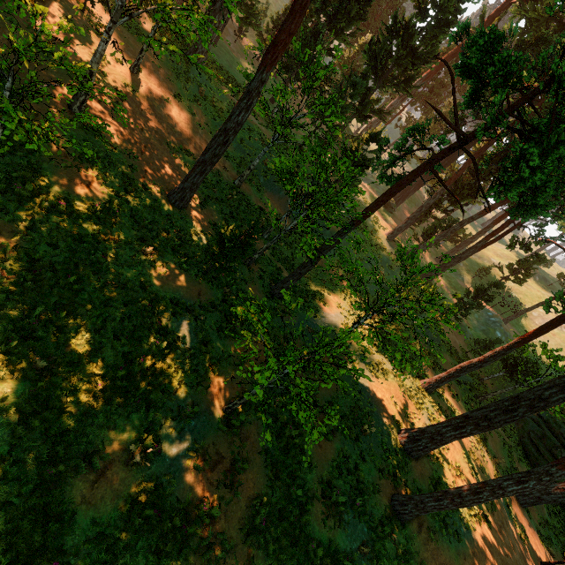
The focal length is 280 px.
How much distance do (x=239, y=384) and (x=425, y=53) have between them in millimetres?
36091

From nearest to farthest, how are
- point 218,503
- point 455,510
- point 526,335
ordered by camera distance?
point 218,503 < point 455,510 < point 526,335

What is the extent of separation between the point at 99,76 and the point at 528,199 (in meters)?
21.9

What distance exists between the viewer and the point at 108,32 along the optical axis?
1081cm

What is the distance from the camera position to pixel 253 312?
8.31m

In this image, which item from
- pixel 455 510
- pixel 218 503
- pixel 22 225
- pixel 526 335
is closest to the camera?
pixel 218 503

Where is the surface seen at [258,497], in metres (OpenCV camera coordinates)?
(-0.72, 6.40, 8.41)

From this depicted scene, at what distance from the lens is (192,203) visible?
617 inches

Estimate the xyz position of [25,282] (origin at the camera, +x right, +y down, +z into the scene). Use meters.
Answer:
(-6.86, -0.01, 7.53)

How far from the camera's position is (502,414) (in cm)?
1140

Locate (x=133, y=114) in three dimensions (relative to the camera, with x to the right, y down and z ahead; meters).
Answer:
(-8.36, -9.45, 15.88)

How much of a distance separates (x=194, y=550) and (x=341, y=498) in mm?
5332

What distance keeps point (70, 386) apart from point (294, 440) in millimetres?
7307

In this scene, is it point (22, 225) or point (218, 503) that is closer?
point (218, 503)

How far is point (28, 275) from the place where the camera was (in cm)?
769

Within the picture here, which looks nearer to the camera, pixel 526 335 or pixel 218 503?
pixel 218 503

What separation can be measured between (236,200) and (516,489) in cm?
1943

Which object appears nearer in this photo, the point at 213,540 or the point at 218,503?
the point at 213,540

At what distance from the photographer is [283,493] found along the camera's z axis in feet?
29.5

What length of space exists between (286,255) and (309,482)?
52.5ft

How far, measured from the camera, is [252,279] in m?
16.0

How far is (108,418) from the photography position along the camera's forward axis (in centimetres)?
726

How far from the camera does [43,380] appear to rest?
22.2ft
